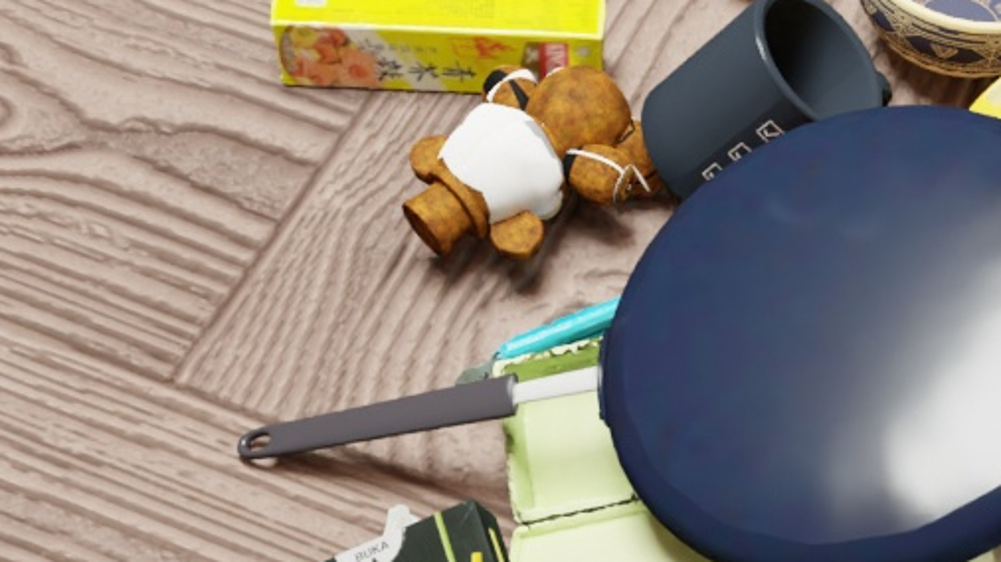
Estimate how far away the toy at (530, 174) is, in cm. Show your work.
Edge pixels: (409, 161), (651, 161)
Physical span ≈ 10.4 cm
Span in pixels = 651 − 409 = 242 px
Focal length ≈ 1820 px
Distance = focal length × physical span / span in pixels = 1820 × 10.4 / 242 = 78.2 cm
